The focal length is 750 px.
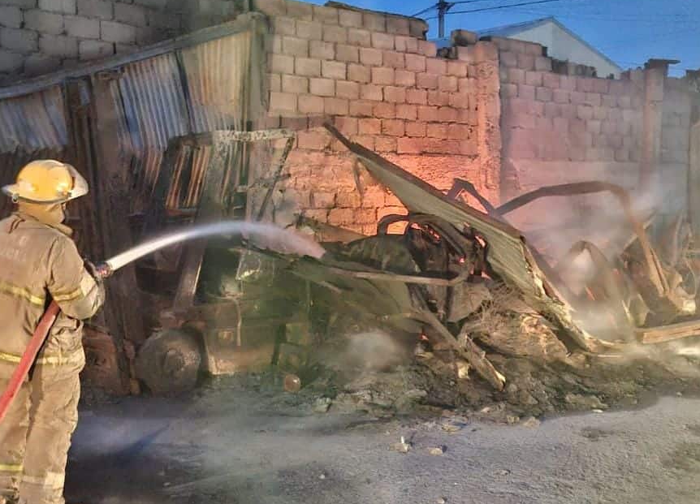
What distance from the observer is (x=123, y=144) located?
23.6 feet

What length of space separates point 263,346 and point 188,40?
132 inches

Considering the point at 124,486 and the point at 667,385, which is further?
the point at 667,385

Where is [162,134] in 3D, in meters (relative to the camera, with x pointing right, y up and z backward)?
(-1.91, 1.21, -7.63)

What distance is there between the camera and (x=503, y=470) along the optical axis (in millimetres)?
4627

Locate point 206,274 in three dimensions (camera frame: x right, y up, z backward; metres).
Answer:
(-1.27, -0.20, -6.66)

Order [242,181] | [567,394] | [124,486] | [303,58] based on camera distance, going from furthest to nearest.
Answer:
[303,58] > [242,181] > [567,394] > [124,486]

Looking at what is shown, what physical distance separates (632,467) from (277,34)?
5800 millimetres

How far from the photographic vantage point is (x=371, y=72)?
30.1 feet

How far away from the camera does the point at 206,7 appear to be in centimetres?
828

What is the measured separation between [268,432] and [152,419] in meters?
0.92

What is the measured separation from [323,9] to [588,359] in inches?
194

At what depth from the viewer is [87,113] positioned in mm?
6683

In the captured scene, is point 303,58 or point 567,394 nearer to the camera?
point 567,394

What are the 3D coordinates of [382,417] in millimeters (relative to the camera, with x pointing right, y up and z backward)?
(243, -1222, -5615)

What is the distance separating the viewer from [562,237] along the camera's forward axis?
964cm

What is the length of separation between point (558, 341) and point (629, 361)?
86 cm

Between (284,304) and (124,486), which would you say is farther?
(284,304)

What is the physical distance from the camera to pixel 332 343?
6.62 m

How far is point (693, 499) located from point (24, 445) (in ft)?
11.7

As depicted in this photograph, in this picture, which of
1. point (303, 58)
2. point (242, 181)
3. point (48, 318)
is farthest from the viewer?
point (303, 58)

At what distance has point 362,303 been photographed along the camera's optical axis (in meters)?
6.64

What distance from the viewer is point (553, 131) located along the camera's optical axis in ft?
36.3
